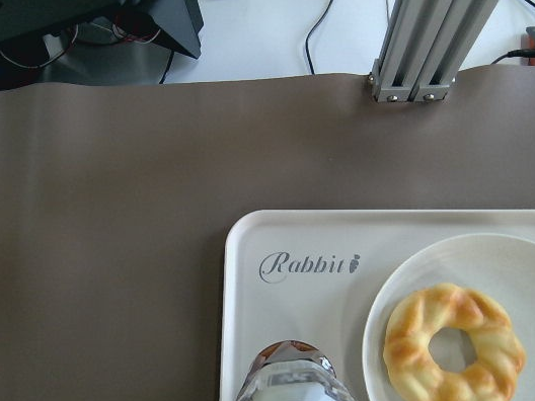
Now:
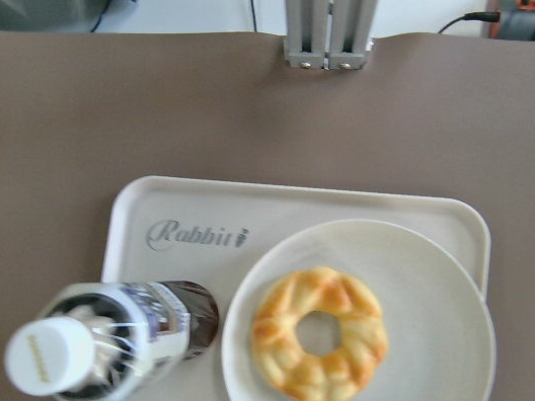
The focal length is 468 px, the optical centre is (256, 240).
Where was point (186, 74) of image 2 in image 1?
[278, 116]
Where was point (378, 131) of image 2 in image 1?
[469, 153]
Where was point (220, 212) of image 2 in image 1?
[328, 240]
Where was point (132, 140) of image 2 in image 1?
[231, 180]
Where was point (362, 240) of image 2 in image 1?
[479, 253]
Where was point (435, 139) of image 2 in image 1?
[524, 157]
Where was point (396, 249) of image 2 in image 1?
[513, 259]
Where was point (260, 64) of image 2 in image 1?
[348, 102]
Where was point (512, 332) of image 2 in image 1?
out of view
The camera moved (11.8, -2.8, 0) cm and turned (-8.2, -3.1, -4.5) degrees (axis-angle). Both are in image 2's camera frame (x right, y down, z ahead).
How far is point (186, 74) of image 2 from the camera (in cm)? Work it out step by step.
Same point in image 1: (278, 116)
Lens distortion: small
With the camera's turn undone = (278, 116) rotated by (8.2, 3.1, 4.5) degrees = (318, 44)
Parallax in x = 318 − 186 = 132 px
Pixels from centre = 318 − 256 = 62 px
Depth = (focal length × move right − pixels from centre × move ahead) / parallax = (468 × 11.8 − 62 × 0) / 132 = (5522.4 − 0) / 132 = 5522.4 / 132 = 41.8 cm
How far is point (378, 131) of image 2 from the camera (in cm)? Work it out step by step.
Same point in image 1: (469, 153)
Lens distortion: small
With the camera's turn undone = (469, 153) rotated by (8.2, 3.1, 4.5) degrees = (518, 97)
Parallax in x = 518 − 378 = 140 px
Pixels from centre = 518 − 256 = 262 px
Depth = (focal length × move right − pixels from centre × move ahead) / parallax = (468 × 11.8 − 262 × 0) / 140 = (5522.4 − 0) / 140 = 5522.4 / 140 = 39.4 cm
